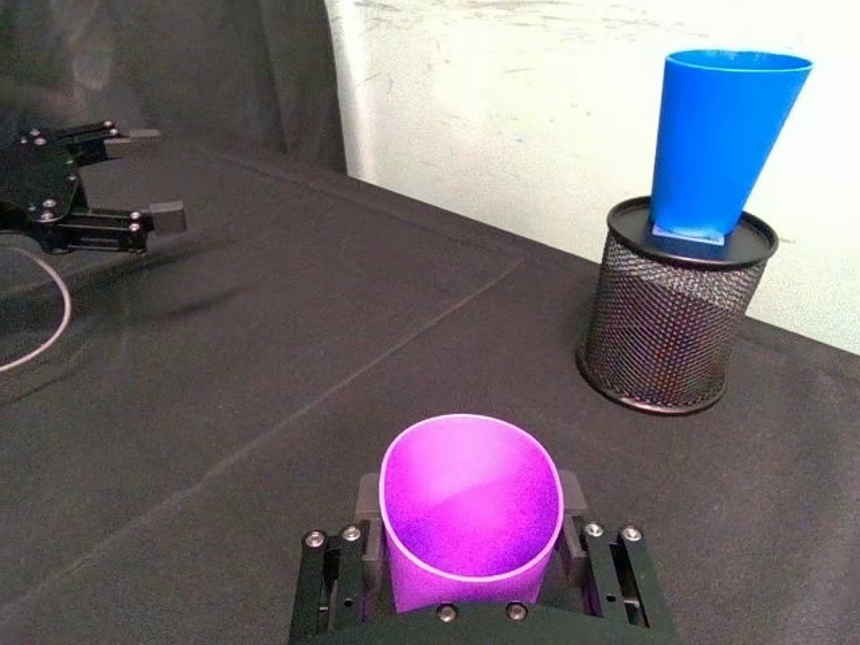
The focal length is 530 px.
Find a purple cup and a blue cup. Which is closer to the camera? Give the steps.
Purple cup: pixel (470, 484), depth ≈ 17.0 cm
Blue cup: pixel (727, 101), depth ≈ 23.0 cm
Compare the depths: 17.0 < 23.0
Answer: purple cup
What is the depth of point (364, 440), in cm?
28.7
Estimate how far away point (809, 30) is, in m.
0.486
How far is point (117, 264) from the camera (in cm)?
46.2
